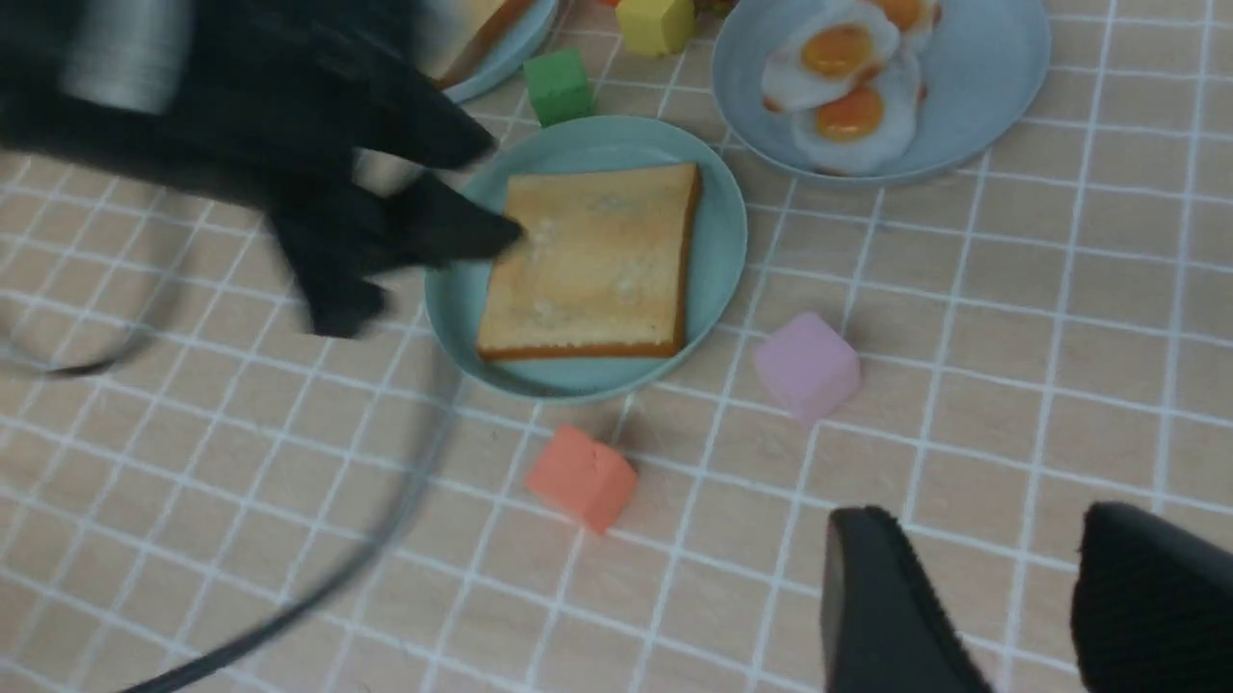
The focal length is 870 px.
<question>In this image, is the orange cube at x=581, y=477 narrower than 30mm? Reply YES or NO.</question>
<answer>NO</answer>
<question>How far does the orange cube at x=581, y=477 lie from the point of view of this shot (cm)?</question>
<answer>40.2cm</answer>
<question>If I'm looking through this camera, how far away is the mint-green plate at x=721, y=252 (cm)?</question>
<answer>47.2cm</answer>
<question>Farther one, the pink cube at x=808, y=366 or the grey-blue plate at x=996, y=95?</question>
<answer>the grey-blue plate</answer>
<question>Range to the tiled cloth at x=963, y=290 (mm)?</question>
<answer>436mm</answer>
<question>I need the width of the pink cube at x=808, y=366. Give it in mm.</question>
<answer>43mm</answer>
